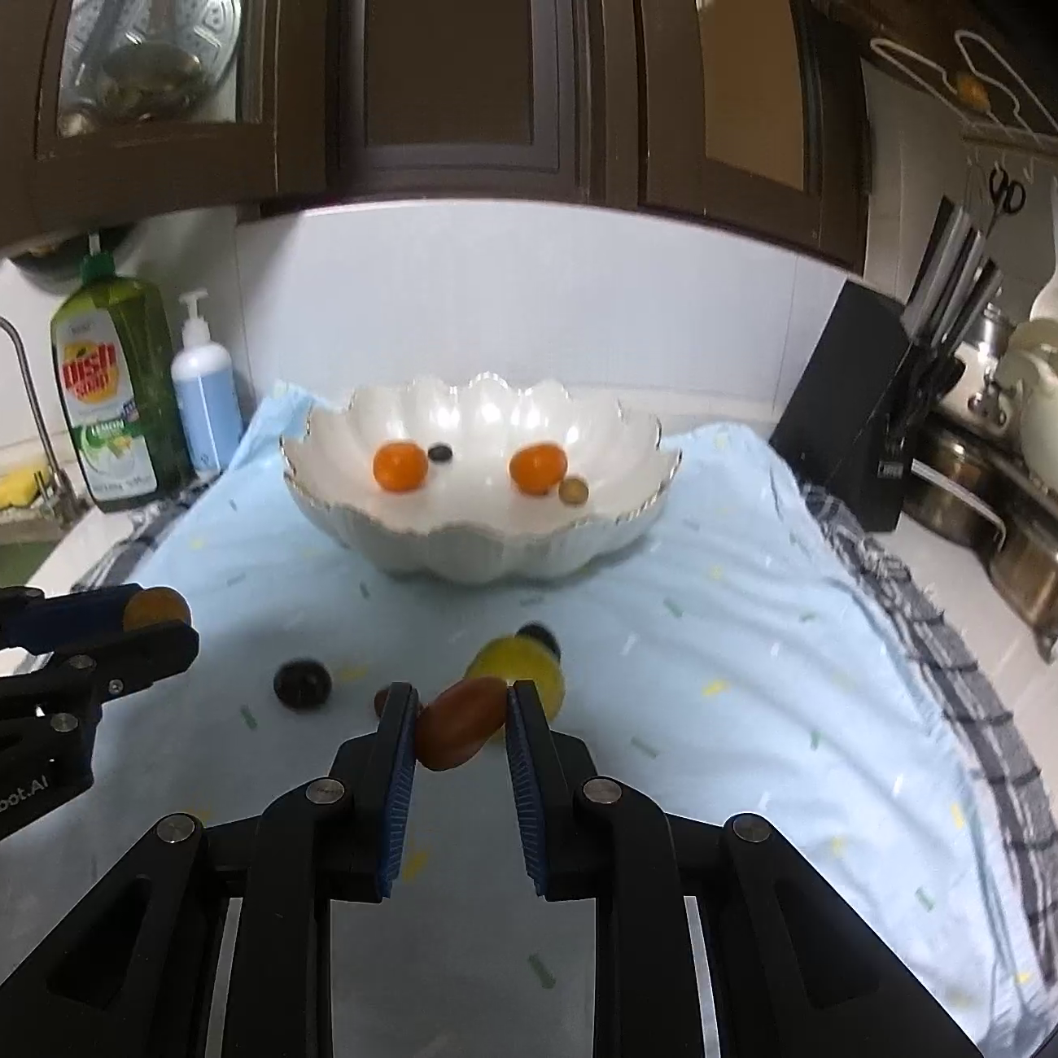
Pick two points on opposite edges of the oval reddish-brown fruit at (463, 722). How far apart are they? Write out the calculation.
Physical span ≈ 1.6 cm
Edge pixels: (437, 697), (484, 743)
Apparent span = sqrt((484 - 437)^2 + (743 - 697)^2) = 66 px
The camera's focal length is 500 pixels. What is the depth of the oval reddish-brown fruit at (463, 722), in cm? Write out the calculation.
Depth = focal length * physical span / apparent span = 500 * 1.6 / 66 = 12.1 cm
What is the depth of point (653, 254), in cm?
40.2
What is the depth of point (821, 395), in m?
0.387
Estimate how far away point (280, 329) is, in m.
0.434
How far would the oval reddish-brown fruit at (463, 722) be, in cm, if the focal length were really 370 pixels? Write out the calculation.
Depth = focal length * physical span / apparent span = 370 * 1.6 / 66 = 9.0 cm
